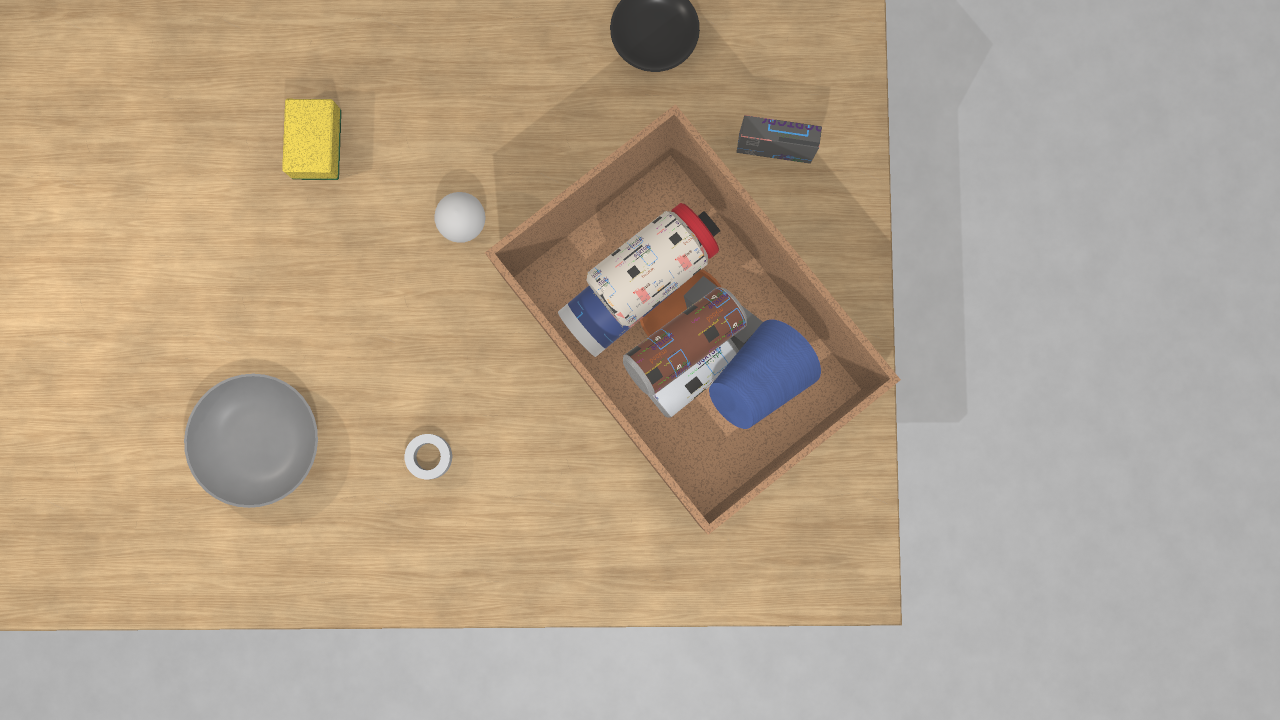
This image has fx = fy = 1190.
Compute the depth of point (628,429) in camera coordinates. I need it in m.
~1.25 m
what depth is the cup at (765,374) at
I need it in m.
~1.26 m
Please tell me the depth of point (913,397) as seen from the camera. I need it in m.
~2.22 m
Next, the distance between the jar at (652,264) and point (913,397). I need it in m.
~1.09 m
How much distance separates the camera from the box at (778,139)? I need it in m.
~1.38 m
